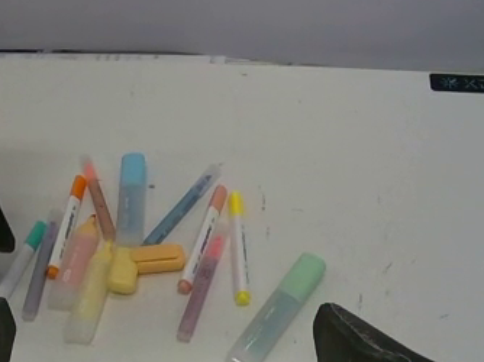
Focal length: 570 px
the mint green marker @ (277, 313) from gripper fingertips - 30.3 cm.
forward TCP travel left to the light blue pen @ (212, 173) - 33.5 cm.
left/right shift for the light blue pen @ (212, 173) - Right by 3.0 cm.
